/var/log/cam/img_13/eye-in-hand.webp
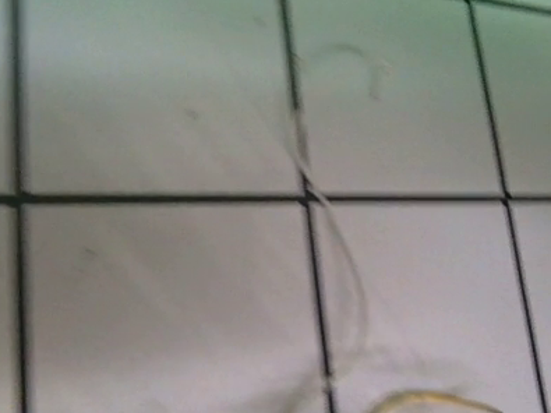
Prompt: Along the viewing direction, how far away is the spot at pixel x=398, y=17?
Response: About 25.0 cm

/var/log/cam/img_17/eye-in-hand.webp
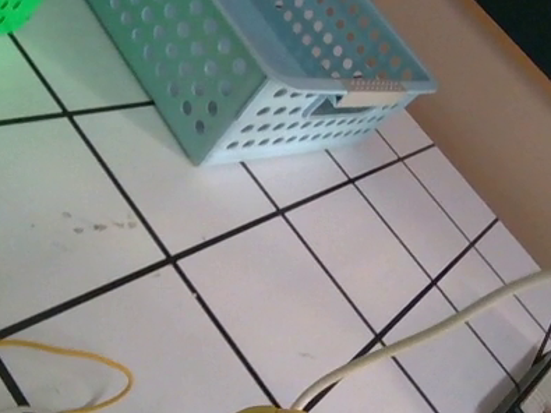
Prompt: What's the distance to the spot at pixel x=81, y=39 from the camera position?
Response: About 34.5 cm

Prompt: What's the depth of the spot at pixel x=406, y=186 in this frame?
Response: About 49.1 cm

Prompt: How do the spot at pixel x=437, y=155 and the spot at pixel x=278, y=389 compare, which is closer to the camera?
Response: The spot at pixel x=278, y=389

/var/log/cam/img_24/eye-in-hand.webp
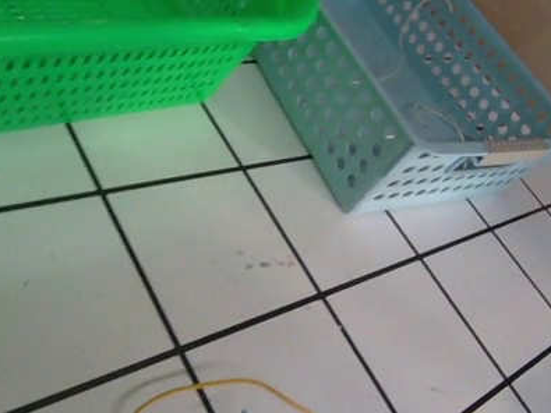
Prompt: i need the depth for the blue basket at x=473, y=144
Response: About 35.0 cm

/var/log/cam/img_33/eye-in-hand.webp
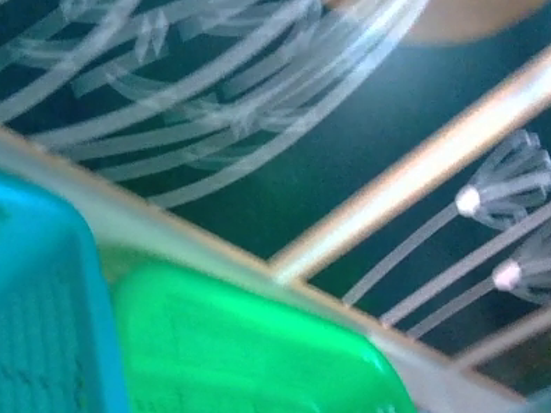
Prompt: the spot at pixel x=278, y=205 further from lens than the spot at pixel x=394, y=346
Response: No

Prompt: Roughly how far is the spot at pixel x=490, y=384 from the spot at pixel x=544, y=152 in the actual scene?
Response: About 45.5 cm

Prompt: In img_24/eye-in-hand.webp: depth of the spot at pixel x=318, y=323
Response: About 31.8 cm

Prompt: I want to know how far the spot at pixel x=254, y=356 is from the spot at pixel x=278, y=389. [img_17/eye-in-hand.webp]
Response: About 2.0 cm

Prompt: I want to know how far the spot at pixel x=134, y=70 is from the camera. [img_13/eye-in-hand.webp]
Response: About 19.4 cm

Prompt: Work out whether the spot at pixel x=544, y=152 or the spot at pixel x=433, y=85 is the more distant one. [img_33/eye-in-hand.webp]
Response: The spot at pixel x=544, y=152

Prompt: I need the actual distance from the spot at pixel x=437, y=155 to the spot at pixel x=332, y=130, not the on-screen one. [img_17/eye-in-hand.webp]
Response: About 21.4 cm

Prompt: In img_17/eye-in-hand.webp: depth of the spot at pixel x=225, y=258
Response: About 30.3 cm

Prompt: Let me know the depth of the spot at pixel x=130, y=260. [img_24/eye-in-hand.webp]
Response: About 28.6 cm

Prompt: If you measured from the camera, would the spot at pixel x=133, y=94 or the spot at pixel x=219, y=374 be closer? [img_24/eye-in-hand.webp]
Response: The spot at pixel x=219, y=374

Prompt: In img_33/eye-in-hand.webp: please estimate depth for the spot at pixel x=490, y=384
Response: About 79.6 cm

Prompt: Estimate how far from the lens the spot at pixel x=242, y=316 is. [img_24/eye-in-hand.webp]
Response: About 29.7 cm

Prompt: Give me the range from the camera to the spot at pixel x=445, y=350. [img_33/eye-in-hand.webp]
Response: About 69.4 cm

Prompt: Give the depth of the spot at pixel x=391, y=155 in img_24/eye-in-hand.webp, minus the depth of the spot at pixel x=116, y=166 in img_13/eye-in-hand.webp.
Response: 15.7 cm

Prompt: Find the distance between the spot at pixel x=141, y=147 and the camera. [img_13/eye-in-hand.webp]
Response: About 18.8 cm

